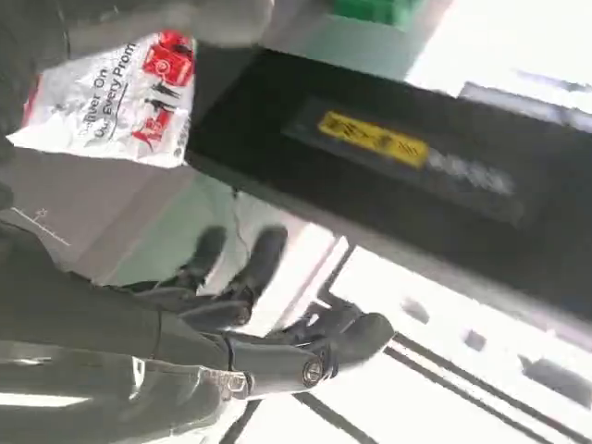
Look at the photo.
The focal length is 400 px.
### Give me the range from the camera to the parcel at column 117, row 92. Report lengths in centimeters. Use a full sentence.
In camera coordinates, the parcel at column 117, row 92 has a depth of 24.3 cm.

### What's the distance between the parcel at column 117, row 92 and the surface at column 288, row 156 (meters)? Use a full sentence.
The surface at column 288, row 156 lies at a distance from the parcel at column 117, row 92 of about 0.140 m.

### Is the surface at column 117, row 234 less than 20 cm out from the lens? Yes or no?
No.

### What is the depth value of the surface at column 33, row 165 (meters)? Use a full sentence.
The camera is separated from the surface at column 33, row 165 by 0.269 m.

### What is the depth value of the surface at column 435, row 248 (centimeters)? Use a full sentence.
The distance from the camera to the surface at column 435, row 248 is 26.4 cm.

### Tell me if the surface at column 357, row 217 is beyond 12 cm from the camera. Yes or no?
Yes.

